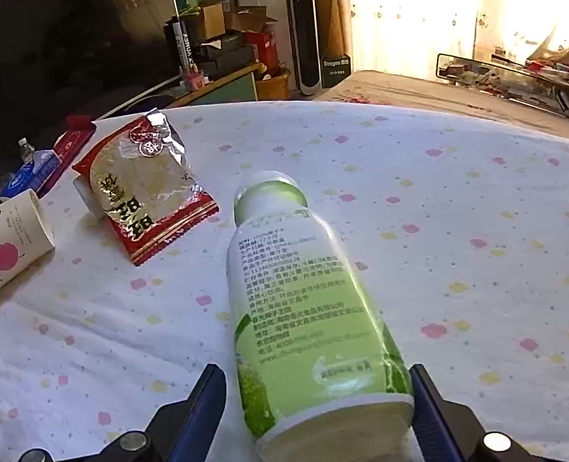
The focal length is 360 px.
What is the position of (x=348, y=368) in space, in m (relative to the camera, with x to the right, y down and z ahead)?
(0.017, 0.036, 0.088)

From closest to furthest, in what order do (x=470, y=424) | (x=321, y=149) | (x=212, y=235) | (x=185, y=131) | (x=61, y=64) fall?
(x=470, y=424) < (x=212, y=235) < (x=321, y=149) < (x=185, y=131) < (x=61, y=64)

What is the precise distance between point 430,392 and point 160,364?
0.126 m

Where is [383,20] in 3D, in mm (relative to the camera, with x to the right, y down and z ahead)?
(675, -1583, 2243)

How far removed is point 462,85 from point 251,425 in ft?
7.882

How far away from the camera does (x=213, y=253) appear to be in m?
0.212

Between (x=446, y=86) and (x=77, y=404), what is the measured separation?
234.2 centimetres

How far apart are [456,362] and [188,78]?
6.295ft

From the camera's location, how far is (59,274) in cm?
22.4

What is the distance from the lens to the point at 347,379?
0.281ft

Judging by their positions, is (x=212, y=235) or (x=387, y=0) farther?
(x=387, y=0)

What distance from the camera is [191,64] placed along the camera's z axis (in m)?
1.777

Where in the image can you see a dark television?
(27,66)

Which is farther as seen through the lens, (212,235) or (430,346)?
(212,235)

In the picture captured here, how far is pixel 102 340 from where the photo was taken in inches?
6.85

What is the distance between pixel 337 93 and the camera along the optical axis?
190.4 centimetres

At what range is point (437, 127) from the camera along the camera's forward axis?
0.256m

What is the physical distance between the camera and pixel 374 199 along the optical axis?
222 mm
